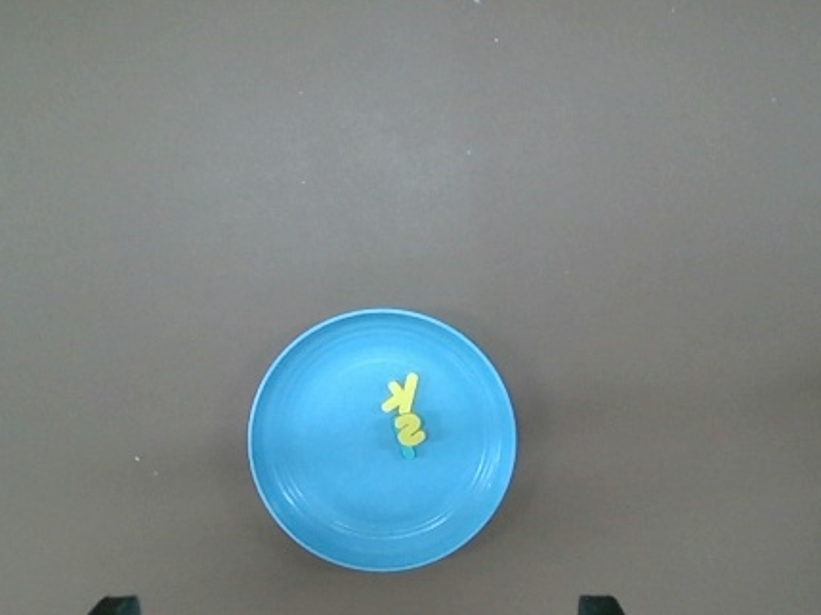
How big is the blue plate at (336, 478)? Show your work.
Actual size ≈ 19.6 cm
Opposite edges: (249, 440), (514, 440)
Apparent size = 514 − 249 = 265 px
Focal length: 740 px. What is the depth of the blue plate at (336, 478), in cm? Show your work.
Distance from the camera = focal length × actual size / apparent size = 740 × 19.6 / 265 = 54.7 cm
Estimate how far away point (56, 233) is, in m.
0.55
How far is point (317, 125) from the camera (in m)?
0.55
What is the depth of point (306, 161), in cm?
55.3
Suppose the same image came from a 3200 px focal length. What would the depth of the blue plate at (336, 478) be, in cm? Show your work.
Distance from the camera = focal length × actual size / apparent size = 3200 × 19.6 / 265 = 236.7 cm
